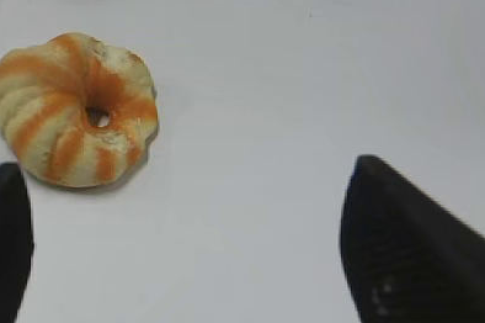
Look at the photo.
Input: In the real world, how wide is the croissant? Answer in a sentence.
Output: The breadth of the croissant is about 97 millimetres.
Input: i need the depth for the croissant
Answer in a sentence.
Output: Looking through the camera, the croissant is about 346 millimetres away.
